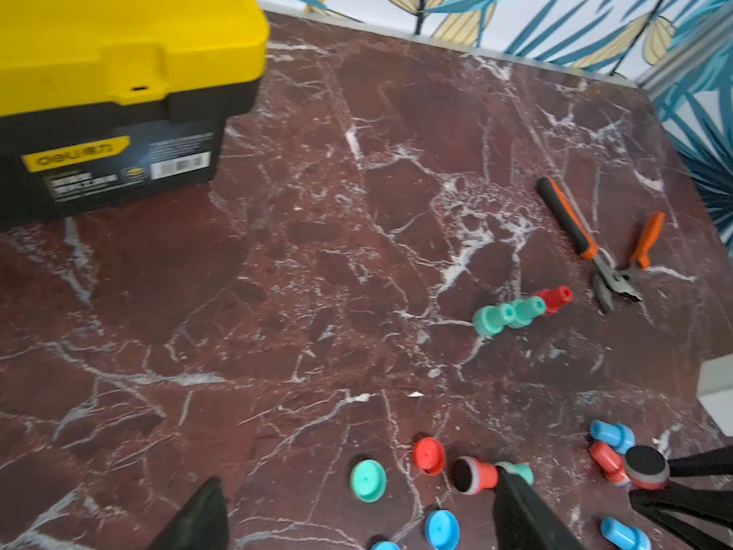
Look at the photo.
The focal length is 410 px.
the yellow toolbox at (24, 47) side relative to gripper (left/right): left
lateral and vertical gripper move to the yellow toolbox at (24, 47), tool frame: 14.2 centimetres left and 8.5 centimetres up
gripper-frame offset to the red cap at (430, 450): 5.7 centimetres right, 19.9 centimetres down and 17.5 centimetres forward
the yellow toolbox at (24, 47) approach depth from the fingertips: 12.9 centimetres
